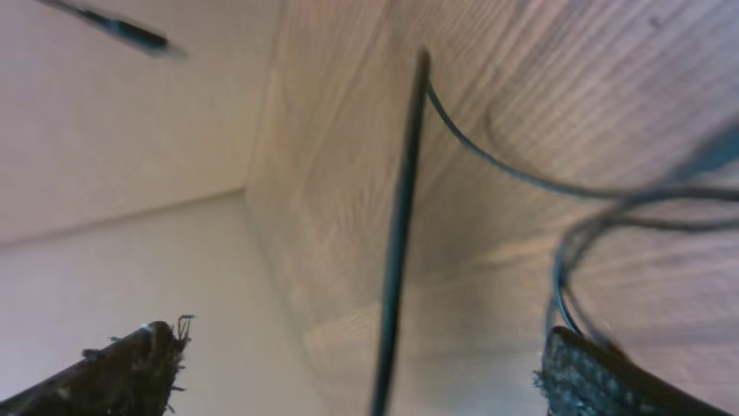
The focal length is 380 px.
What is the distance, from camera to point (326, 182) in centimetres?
50.6

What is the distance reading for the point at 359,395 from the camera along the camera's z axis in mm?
645

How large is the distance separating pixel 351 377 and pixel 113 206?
580mm

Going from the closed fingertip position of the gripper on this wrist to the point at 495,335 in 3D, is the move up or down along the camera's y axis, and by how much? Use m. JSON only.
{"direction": "down", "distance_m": 0.072}

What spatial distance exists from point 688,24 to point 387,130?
23.1 centimetres

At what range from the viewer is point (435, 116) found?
29.5 centimetres

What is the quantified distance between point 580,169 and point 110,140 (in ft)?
2.077

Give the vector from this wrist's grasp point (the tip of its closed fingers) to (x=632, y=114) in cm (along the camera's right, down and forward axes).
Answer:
(12.9, -7.9, 8.5)

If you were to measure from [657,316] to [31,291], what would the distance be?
0.988m

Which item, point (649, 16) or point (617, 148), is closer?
point (649, 16)

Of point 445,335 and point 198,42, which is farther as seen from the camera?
point 198,42

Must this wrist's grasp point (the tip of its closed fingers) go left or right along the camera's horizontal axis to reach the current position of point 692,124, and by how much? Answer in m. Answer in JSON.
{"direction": "right", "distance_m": 0.143}

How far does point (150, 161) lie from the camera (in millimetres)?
666

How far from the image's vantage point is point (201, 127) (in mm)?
636

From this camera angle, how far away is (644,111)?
0.175 metres

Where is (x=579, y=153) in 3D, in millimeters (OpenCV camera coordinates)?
(119, -30, 208)

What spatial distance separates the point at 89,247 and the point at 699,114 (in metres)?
0.992

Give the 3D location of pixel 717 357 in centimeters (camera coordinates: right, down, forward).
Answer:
(16.9, 7.3, 17.9)

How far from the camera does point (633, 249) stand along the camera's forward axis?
0.647ft

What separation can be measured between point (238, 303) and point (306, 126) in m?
0.545

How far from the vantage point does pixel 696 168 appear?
0.541ft

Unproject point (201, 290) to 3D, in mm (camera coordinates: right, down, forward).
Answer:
(-379, 194, 858)

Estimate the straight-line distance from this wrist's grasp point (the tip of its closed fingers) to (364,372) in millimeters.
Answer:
552

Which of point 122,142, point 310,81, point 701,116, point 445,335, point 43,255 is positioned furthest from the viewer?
point 43,255

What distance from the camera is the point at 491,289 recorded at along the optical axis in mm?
298

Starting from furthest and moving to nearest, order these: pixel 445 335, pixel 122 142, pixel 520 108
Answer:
1. pixel 122 142
2. pixel 445 335
3. pixel 520 108
